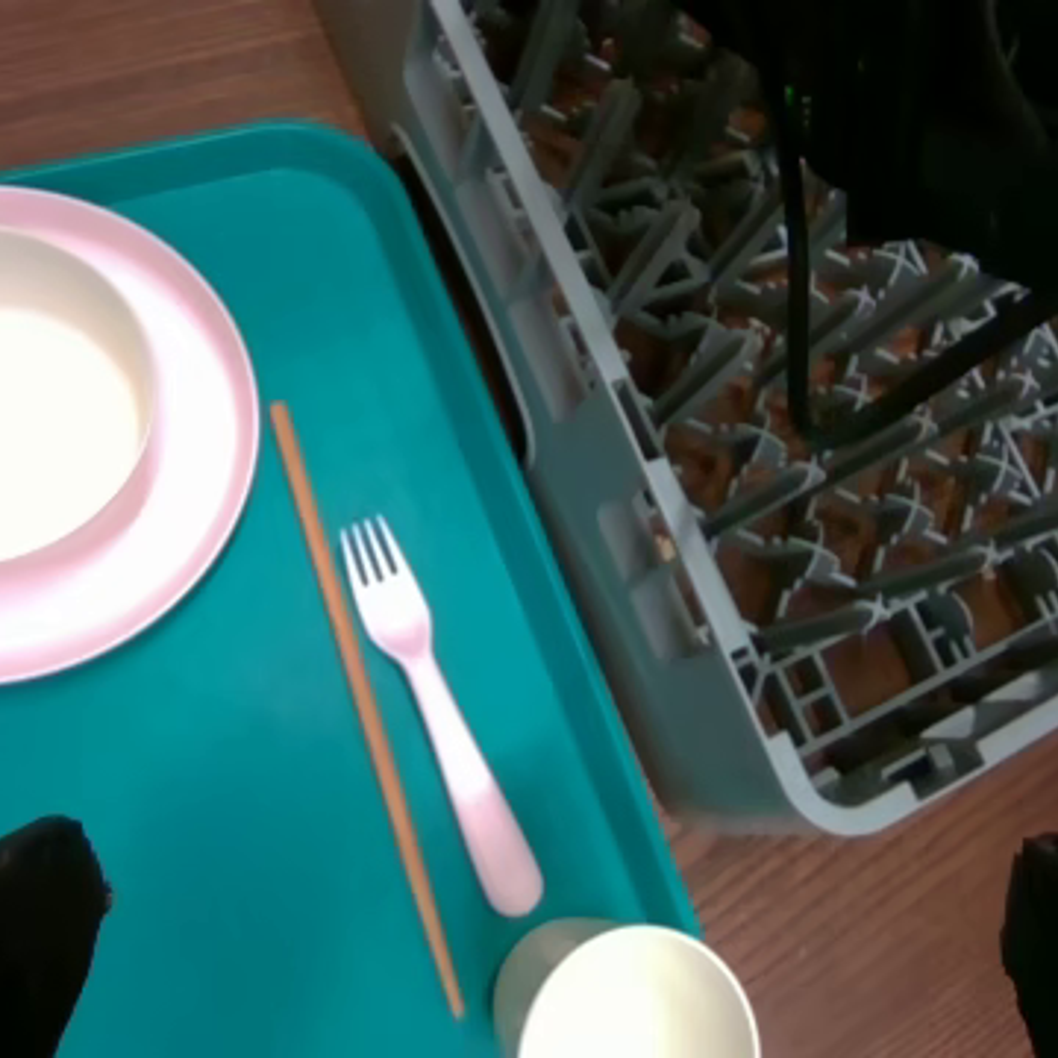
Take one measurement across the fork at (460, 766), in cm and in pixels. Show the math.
True size ≈ 16.1 cm
Edge pixels: (356, 523), (522, 912)
Size in the image = √((522 - 356)² + (912 - 523)²) = 423 px
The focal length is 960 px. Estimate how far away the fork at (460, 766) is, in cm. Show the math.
Distance = focal length · true size / size in the image = 960 · 16.1 / 423 = 36.5 cm
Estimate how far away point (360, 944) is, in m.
0.344
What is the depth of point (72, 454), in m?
0.353
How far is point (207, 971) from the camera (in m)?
0.330
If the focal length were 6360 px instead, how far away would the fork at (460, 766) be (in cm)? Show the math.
Distance = focal length · true size / size in the image = 6360 · 16.1 / 423 = 242.1 cm
